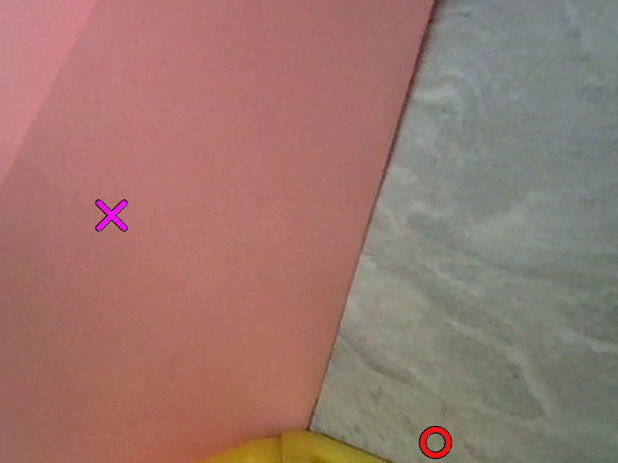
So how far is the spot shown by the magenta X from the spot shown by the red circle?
0.047 m.
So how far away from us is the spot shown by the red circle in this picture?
0.076 m.
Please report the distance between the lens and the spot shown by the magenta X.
0.074 m.
